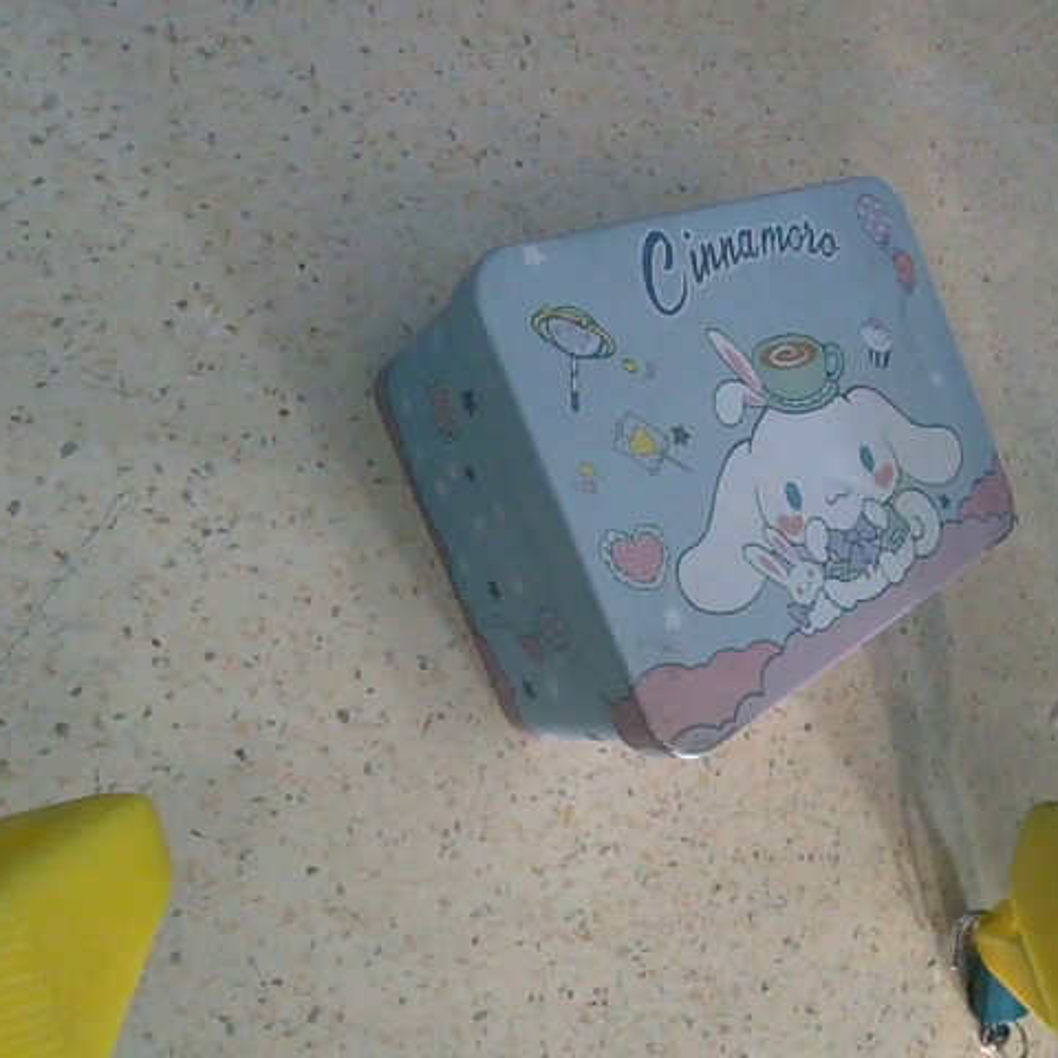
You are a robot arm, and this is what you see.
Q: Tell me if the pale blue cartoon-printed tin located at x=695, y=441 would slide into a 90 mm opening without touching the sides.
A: No
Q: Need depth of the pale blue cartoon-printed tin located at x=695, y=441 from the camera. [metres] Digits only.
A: 0.218
